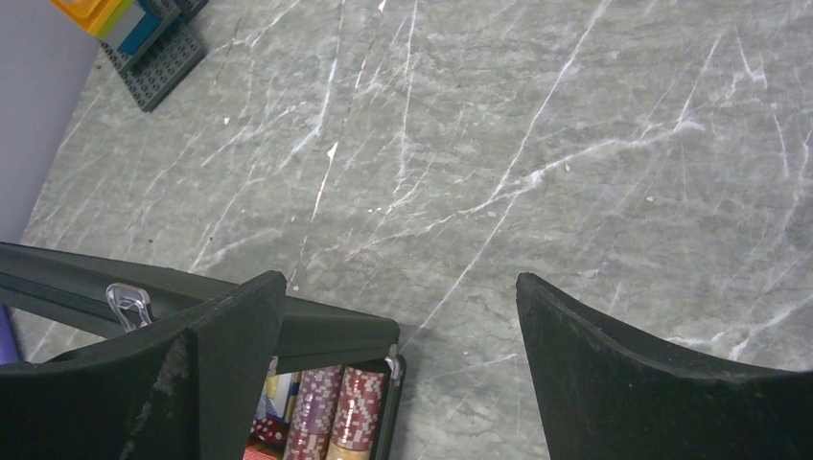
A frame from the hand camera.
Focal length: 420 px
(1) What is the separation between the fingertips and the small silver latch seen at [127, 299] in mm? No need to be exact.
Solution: Estimated at 131 millimetres.
